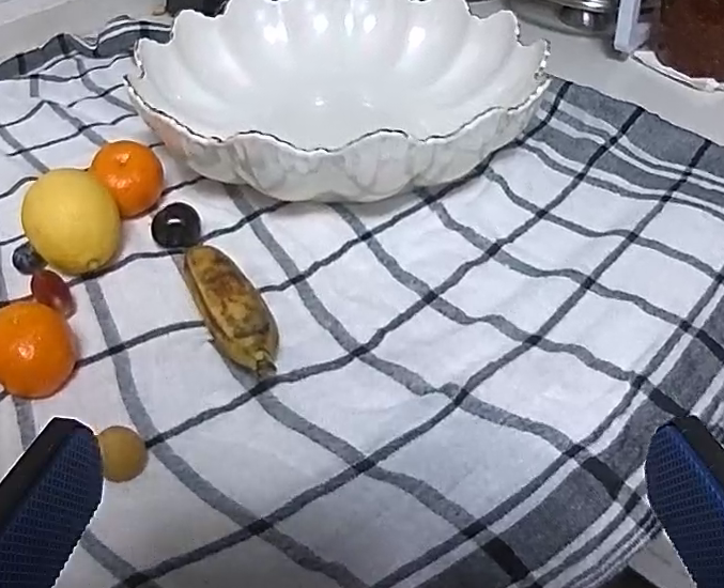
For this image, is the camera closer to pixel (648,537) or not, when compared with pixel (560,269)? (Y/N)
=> Y
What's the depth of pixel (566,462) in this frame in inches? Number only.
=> 10.4
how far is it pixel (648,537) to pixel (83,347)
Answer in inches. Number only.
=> 10.7
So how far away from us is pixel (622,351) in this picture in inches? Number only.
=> 12.1
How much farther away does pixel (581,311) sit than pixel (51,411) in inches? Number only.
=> 1.9
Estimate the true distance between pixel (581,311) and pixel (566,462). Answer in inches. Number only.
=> 3.7
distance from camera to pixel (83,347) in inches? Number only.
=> 12.2
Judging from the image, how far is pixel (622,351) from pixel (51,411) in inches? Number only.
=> 10.8
